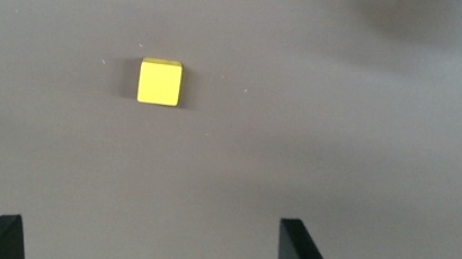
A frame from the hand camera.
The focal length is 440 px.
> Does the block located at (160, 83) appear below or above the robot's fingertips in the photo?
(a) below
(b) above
(b)
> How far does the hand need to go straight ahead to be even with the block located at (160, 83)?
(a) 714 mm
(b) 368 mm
(b)
